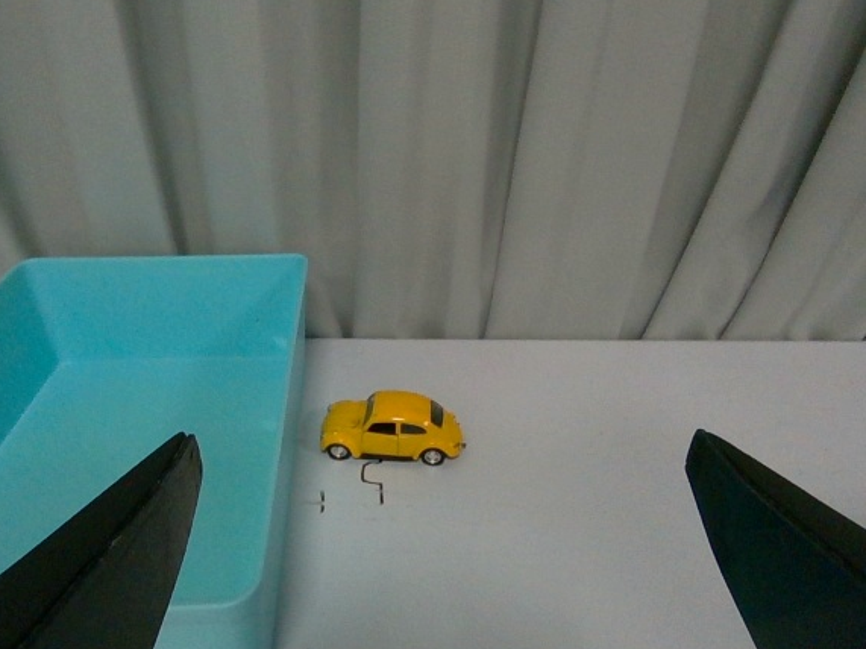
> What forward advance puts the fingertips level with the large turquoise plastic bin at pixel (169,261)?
Around 378 millimeters to go.
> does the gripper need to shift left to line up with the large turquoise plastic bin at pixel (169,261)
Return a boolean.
True
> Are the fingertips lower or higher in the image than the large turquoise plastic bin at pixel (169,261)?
In the image, the fingertips appear lower than the large turquoise plastic bin at pixel (169,261).
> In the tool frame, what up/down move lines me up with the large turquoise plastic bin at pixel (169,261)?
The TCP, moving up or down in the tool frame to center on the large turquoise plastic bin at pixel (169,261), needs to go 146 millimeters down.
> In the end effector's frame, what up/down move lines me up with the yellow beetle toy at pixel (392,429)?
The up/down move of the end effector in its own frame that lines it up with the yellow beetle toy at pixel (392,429) is 223 millimeters down.
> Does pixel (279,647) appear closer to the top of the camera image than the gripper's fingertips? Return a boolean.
False.
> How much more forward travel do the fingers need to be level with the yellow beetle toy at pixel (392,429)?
The yellow beetle toy at pixel (392,429) is 258 millimeters ahead.
